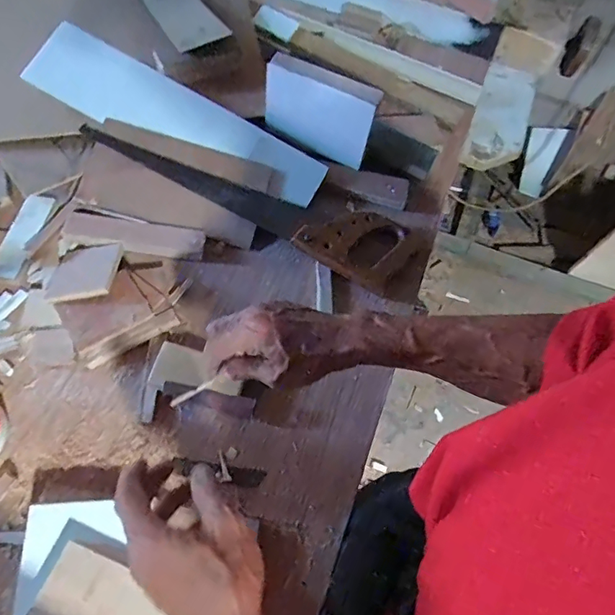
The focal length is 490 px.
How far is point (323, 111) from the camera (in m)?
0.634
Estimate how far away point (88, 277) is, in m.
0.565
